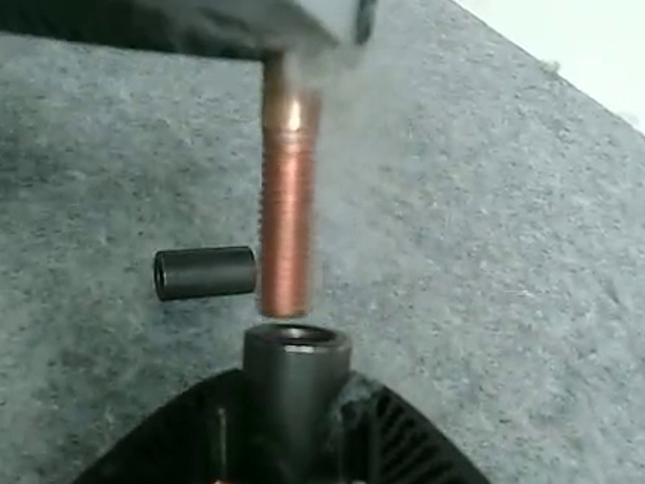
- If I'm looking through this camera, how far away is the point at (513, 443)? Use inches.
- 9.3 in.
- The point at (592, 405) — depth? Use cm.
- 26.0 cm.
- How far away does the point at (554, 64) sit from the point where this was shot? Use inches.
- 18.2 in.
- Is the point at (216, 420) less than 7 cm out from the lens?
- No.
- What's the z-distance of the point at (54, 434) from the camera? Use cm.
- 19.3 cm.
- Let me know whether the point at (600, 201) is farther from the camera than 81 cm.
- No.
